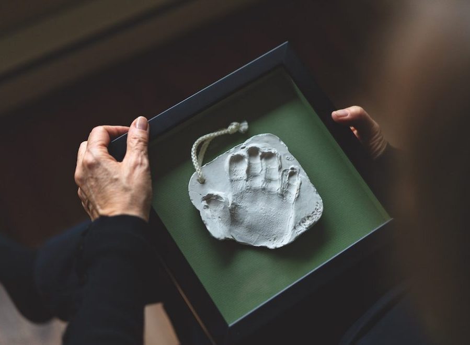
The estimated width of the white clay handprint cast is 6.1 inches.
